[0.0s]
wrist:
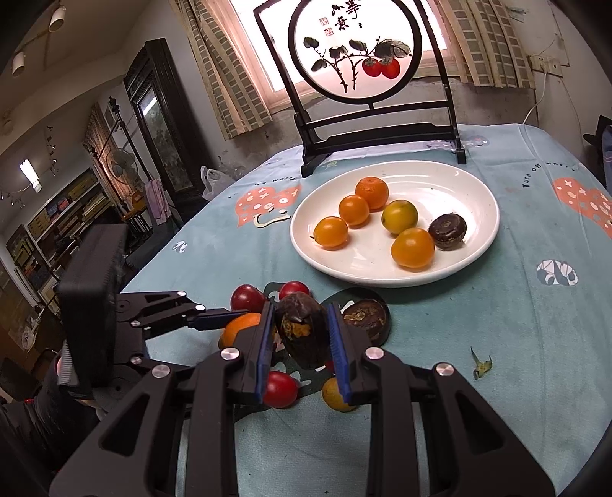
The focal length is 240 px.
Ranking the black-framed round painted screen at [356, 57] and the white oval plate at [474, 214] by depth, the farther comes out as the black-framed round painted screen.
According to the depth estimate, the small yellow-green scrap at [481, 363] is 116 millimeters from the camera.
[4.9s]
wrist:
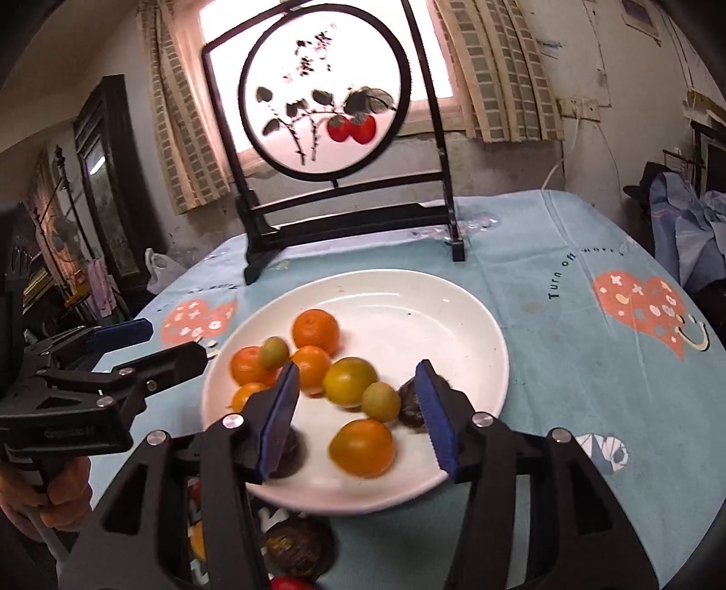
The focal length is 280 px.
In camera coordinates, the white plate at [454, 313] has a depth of 250 millimeters.
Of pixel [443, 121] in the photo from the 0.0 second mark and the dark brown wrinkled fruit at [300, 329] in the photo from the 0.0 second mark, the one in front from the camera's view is the dark brown wrinkled fruit at [300, 329] in the photo from the 0.0 second mark.
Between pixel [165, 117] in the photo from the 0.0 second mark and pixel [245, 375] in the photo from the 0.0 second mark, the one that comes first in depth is pixel [245, 375] in the photo from the 0.0 second mark.
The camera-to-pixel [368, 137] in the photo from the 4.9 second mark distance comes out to 343 millimeters.
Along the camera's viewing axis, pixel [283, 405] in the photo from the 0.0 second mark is 145 millimeters out.
